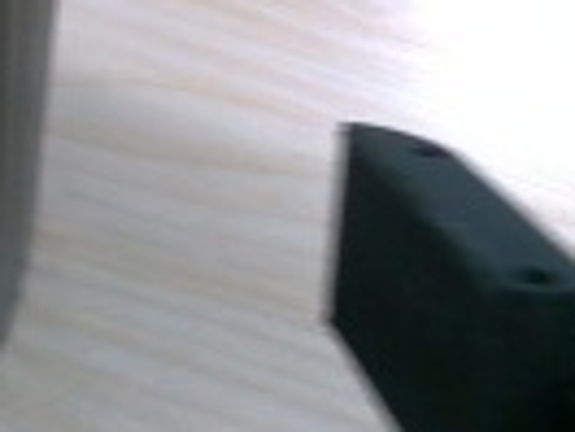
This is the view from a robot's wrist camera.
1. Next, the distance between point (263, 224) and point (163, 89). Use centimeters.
approx 4.5 centimeters
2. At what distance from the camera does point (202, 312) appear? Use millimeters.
It's roughly 206 millimeters from the lens.
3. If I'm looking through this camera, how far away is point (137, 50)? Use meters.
That's 0.244 meters.
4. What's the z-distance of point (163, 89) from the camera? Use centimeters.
23.9 centimeters or so.
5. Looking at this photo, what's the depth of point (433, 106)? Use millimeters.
Roughly 253 millimeters.
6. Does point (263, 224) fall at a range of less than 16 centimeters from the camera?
No.
